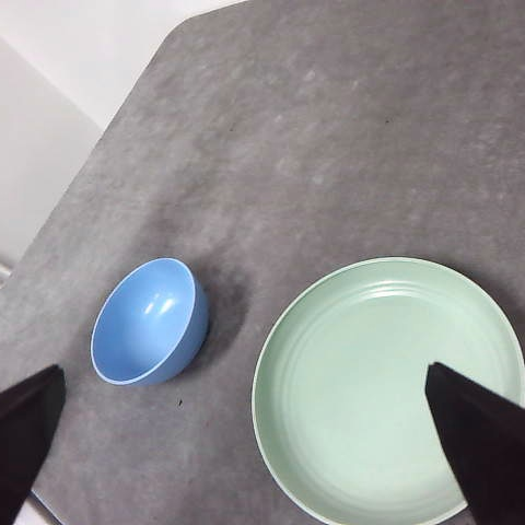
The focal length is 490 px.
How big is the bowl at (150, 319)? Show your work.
Actual size ≈ 12.9 cm
Edges: (122, 384), (183, 263)
Size in pixels = √((183 - 122)² + (384 - 263)²) = 136 px
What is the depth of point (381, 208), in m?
0.459
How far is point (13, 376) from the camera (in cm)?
66.0
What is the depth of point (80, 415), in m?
0.549
